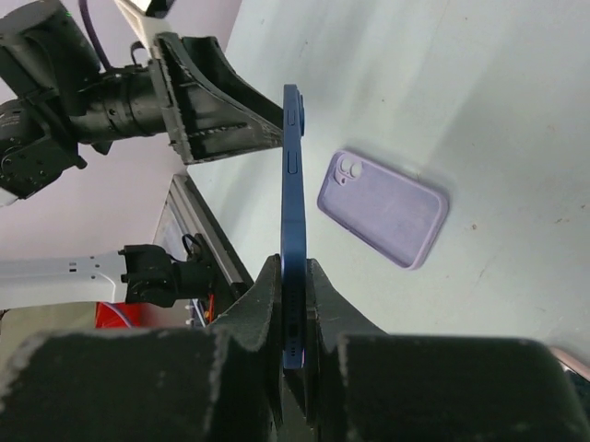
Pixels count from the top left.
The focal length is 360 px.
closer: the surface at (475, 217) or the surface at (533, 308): the surface at (533, 308)
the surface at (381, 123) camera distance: 37.1cm
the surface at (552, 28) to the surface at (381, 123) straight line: 15.5cm
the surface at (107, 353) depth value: 3.3cm
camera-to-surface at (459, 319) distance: 28.8cm
